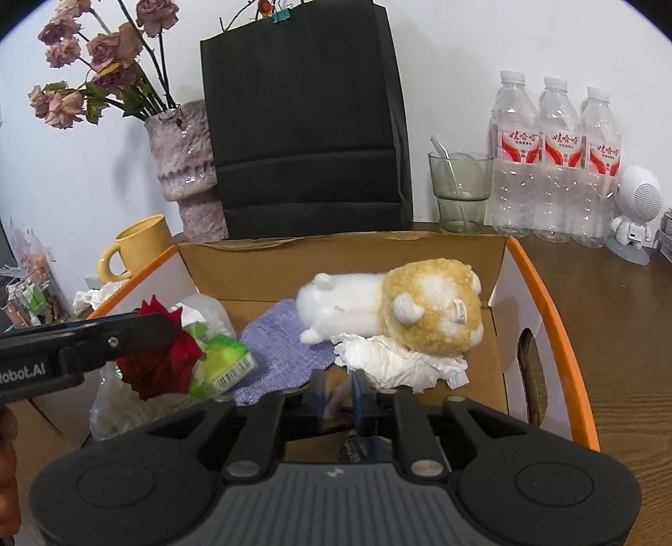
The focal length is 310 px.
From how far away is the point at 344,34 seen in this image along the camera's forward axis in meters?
0.240

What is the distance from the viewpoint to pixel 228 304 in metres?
0.323

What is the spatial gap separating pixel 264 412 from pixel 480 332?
0.129 metres

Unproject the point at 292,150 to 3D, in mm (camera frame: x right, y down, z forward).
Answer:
(-54, -183, 344)

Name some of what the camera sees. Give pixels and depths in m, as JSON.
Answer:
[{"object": "plush toy", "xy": [398, 312], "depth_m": 0.152}, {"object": "box", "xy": [499, 335], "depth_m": 0.218}]

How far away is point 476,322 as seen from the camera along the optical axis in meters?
0.157

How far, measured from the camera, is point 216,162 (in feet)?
1.251

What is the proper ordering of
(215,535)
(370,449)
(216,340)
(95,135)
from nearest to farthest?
(215,535)
(370,449)
(216,340)
(95,135)

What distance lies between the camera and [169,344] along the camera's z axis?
0.491 ft

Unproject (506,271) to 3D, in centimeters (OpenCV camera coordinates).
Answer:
(13.1, -2.4, 21.7)

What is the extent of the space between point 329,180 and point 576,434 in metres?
0.342

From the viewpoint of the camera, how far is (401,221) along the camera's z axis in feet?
1.144

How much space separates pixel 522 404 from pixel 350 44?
0.355m

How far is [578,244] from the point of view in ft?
1.115

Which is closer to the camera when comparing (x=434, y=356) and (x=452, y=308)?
(x=452, y=308)

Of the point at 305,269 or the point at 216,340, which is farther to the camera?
the point at 305,269

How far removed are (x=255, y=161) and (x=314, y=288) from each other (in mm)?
243

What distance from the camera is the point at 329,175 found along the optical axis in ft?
1.133
